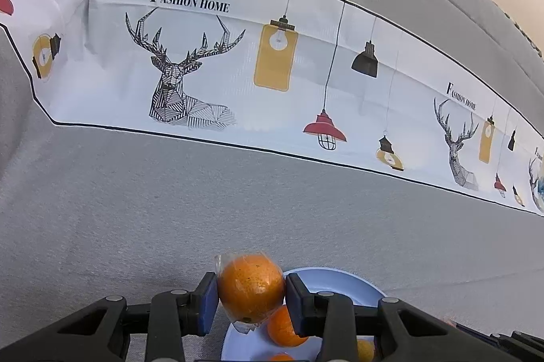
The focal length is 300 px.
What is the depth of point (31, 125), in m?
0.276
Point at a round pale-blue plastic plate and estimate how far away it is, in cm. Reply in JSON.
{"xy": [254, 347], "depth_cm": 22.6}
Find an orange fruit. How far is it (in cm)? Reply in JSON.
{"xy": [250, 282], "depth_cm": 13.8}
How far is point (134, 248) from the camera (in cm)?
25.6
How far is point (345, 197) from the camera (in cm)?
39.5
